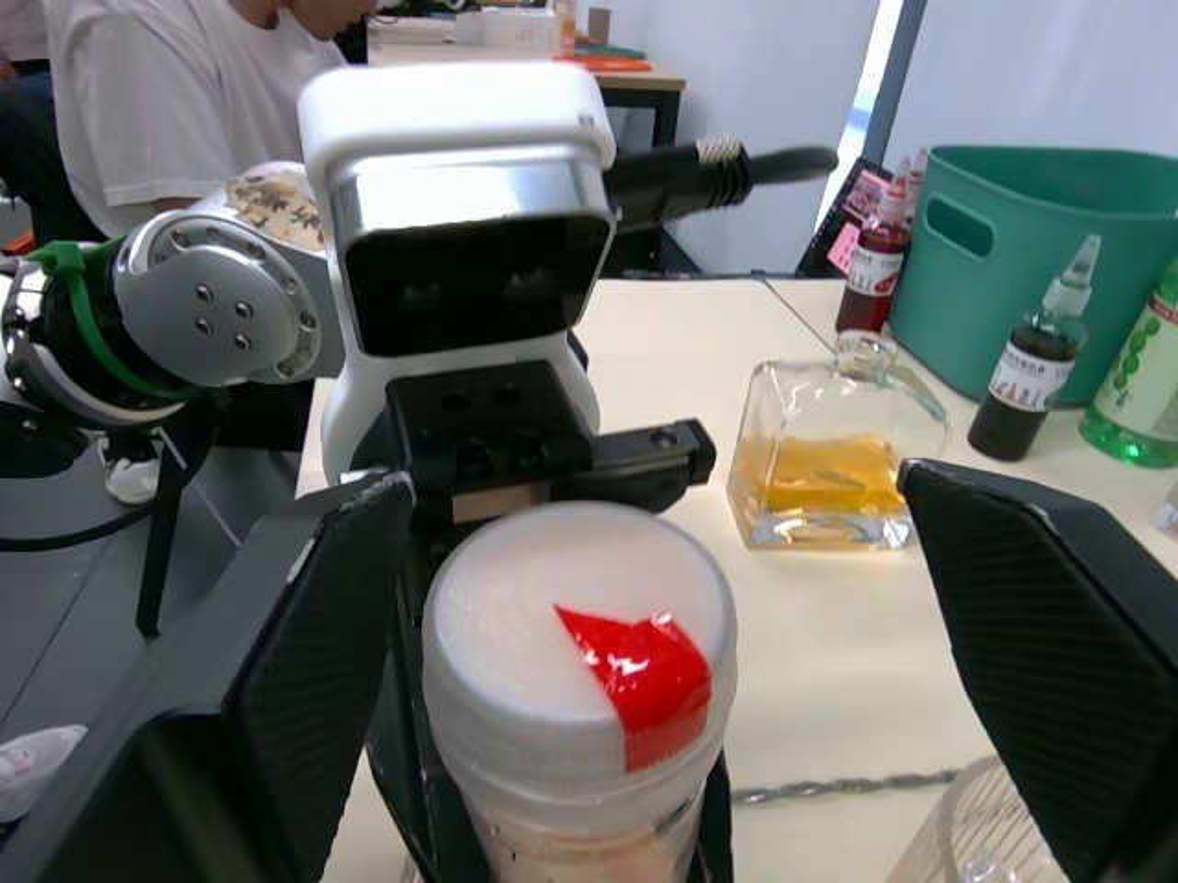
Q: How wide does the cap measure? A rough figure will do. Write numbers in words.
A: Thirty-eight millimetres.
